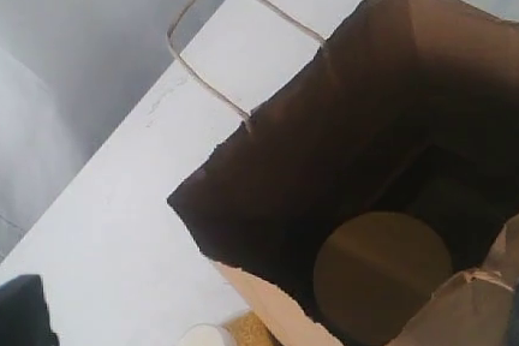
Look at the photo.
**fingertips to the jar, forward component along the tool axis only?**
approximately 9.3 inches

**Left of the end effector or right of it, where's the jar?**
right

